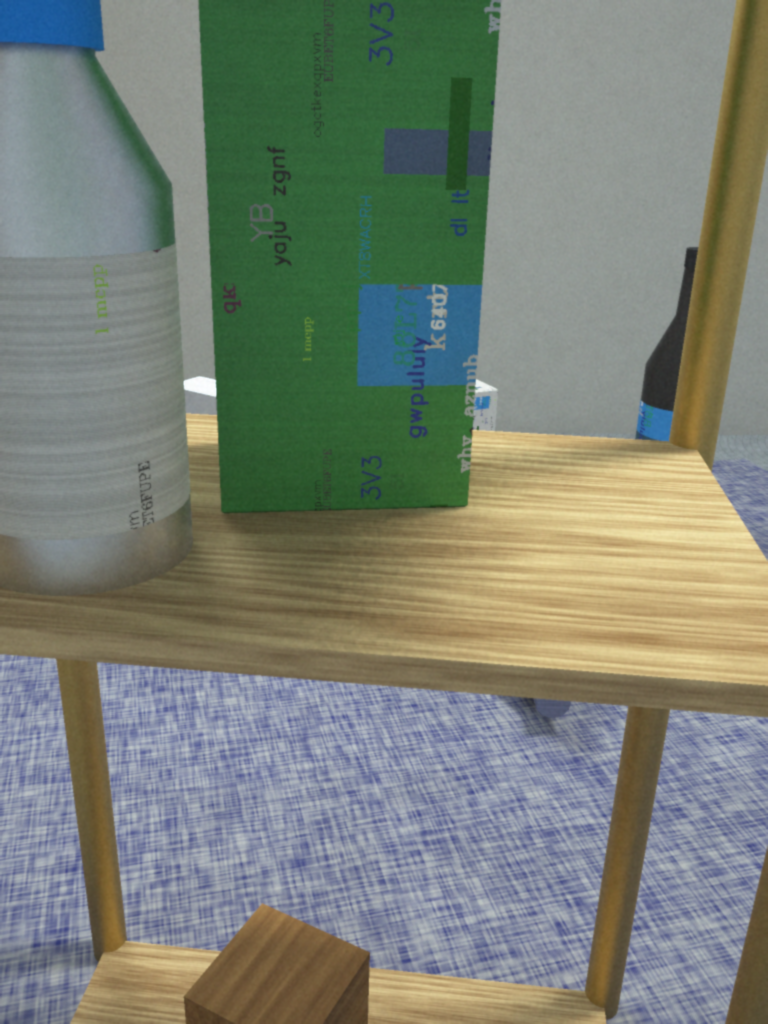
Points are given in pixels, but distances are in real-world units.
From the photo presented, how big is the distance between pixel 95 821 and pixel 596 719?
0.384m

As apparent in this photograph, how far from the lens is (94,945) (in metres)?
0.477

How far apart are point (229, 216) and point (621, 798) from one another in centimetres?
30.0

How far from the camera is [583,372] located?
13.310 ft

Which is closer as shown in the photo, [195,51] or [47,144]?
[47,144]

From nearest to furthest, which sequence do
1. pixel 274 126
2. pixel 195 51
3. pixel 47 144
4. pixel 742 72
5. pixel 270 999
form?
pixel 47 144
pixel 274 126
pixel 742 72
pixel 270 999
pixel 195 51

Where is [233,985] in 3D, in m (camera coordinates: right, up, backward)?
(-0.064, -0.201, -0.393)

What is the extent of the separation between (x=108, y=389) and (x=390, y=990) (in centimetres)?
36.9

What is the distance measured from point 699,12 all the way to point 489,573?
398.3cm

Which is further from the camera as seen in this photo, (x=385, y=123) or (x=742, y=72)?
(x=742, y=72)

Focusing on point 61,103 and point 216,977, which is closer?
point 61,103

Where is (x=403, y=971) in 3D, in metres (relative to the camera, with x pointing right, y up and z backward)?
(0.010, -0.233, -0.470)

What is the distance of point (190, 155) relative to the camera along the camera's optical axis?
11.923 feet

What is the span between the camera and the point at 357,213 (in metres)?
0.246

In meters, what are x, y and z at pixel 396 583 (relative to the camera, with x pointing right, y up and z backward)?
(0.003, -0.018, -0.236)

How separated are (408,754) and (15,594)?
1.498 feet

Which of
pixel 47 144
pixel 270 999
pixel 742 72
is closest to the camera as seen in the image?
pixel 47 144

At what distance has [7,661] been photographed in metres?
0.739

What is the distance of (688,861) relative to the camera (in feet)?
1.827

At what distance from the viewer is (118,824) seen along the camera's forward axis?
57.3cm

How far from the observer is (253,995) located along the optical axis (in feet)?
1.275

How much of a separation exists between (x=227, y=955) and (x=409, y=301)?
11.95 inches

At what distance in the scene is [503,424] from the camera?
162.64 inches
